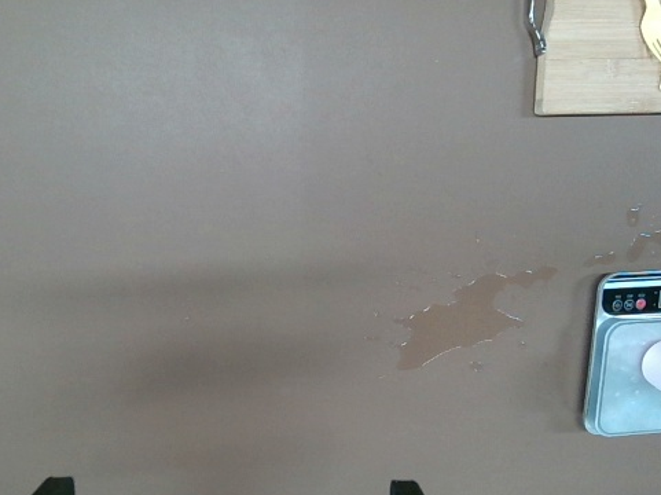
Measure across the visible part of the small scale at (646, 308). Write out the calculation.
True size ≈ 19.7 cm
Opposite edges: (643, 272), (643, 433)
Apparent size = 433 − 272 = 161 px
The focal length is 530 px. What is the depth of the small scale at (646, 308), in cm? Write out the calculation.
Distance = focal length × true size ÷ apparent size = 530 × 19.7 ÷ 161 = 64.9 cm
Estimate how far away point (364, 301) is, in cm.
60.4
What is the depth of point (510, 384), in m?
0.645
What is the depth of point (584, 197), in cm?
60.0
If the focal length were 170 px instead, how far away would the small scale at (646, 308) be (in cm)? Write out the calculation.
Distance = focal length × true size ÷ apparent size = 170 × 19.7 ÷ 161 = 20.8 cm
